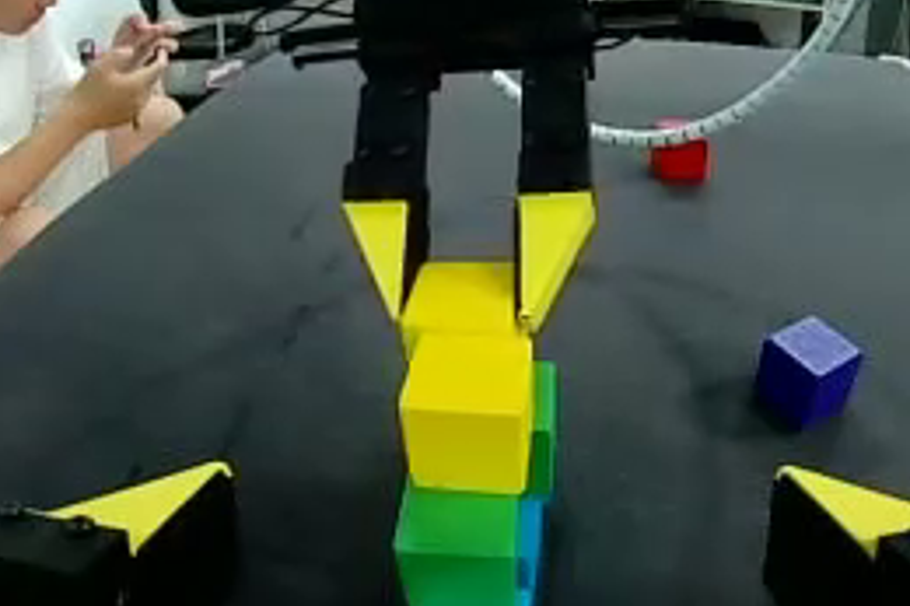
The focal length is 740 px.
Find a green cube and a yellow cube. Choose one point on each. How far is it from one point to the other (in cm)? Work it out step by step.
Green cube: pixel (453, 534), depth: about 17.4 cm
Yellow cube: pixel (470, 387), depth: about 18.0 cm
Offset across the image: about 3.8 cm
Depth offset = 18.0 - 17.4 = 0.6 cm
Distance = sqrt(offset across the image^2 + depth offset^2) = sqrt(3.8^2 + 0.6^2) = 3.8 cm
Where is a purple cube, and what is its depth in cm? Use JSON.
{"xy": [803, 383], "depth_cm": 26.8}
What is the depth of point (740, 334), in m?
0.333
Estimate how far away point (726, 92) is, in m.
0.624
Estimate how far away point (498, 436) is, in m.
0.176
